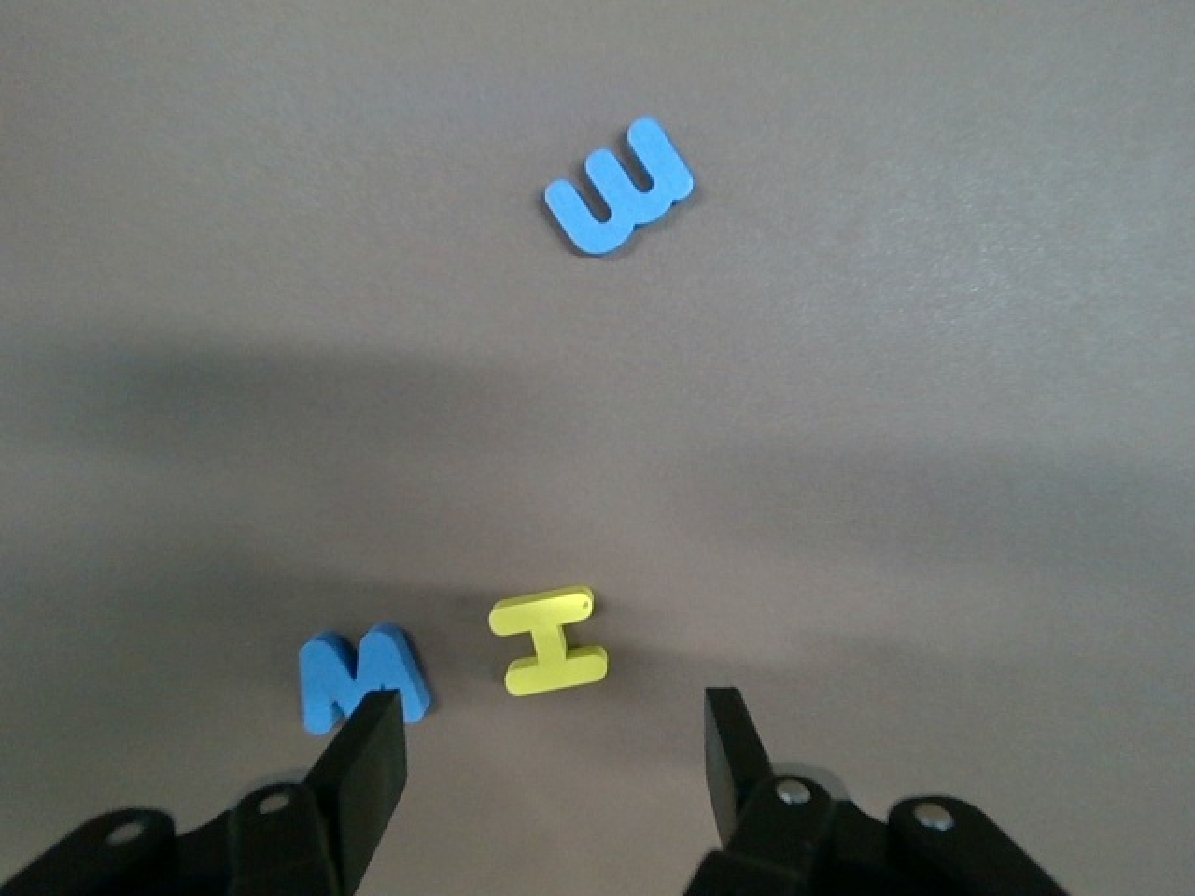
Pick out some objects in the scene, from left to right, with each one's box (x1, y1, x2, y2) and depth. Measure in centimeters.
1. blue letter E: [299, 623, 431, 735], 22.1 cm
2. yellow letter H: [489, 586, 609, 696], 21.9 cm
3. blue letter M: [543, 118, 695, 256], 19.6 cm

